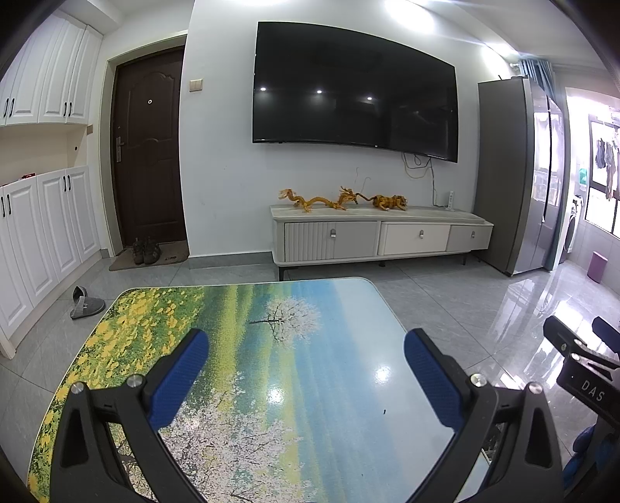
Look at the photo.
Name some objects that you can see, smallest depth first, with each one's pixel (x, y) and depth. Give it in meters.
black flat-screen television: [313, 83], 1.152 m
white tv cabinet: [321, 235], 1.340 m
golden dragon figurine: [380, 202], 1.485 m
dark shoe: [138, 247], 1.625 m
brown door: [145, 148], 1.645 m
dark shoe: [152, 250], 1.655 m
brown doormat: [175, 252], 1.817 m

